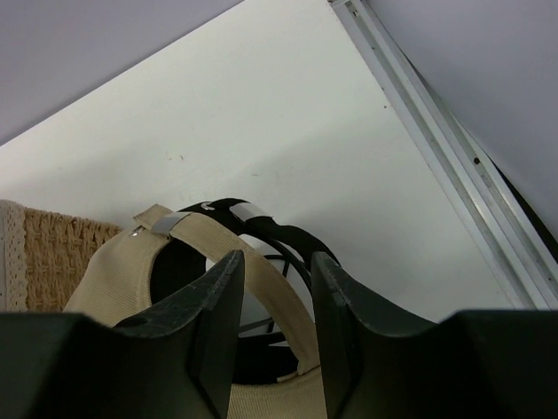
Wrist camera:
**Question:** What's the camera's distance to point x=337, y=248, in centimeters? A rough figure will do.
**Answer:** 38 centimeters

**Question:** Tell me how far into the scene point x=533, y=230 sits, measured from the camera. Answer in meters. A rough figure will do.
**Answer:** 0.38 meters

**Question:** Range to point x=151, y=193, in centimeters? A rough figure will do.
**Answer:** 45 centimeters

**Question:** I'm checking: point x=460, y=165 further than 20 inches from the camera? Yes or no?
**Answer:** no

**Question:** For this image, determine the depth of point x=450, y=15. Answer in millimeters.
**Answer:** 322 millimeters

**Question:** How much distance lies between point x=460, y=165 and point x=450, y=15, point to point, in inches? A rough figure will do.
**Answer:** 6 inches

